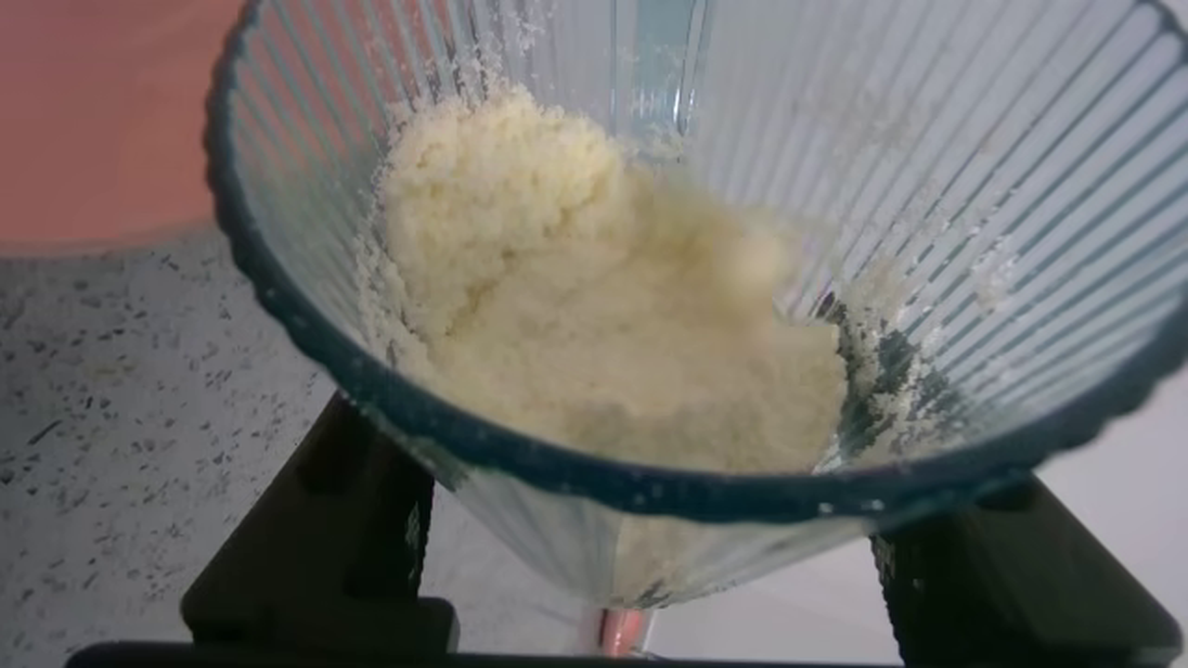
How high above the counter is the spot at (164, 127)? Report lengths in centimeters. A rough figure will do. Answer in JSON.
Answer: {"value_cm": 5}
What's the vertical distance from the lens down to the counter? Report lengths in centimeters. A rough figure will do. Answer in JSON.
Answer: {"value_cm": 16}
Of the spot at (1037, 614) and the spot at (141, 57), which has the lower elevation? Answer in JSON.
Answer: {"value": "spot at (141, 57)"}
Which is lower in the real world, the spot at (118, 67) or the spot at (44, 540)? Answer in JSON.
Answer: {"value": "spot at (44, 540)"}
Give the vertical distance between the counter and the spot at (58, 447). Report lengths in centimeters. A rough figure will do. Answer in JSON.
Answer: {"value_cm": 0}
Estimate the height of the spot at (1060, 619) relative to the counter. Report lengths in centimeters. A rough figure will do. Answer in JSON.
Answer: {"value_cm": 20}
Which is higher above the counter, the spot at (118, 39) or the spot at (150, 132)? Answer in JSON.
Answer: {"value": "spot at (150, 132)"}
